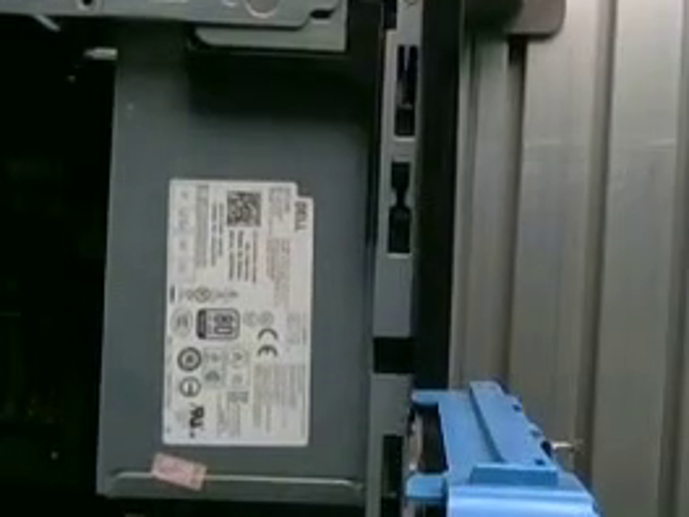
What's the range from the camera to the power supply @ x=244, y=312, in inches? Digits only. 12.1
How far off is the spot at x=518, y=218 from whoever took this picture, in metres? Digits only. 0.461
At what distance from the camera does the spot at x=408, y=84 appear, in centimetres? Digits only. 29.7
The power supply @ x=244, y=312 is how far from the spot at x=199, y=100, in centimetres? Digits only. 6.3
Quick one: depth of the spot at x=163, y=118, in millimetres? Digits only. 309
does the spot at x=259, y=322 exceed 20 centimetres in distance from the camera Yes.
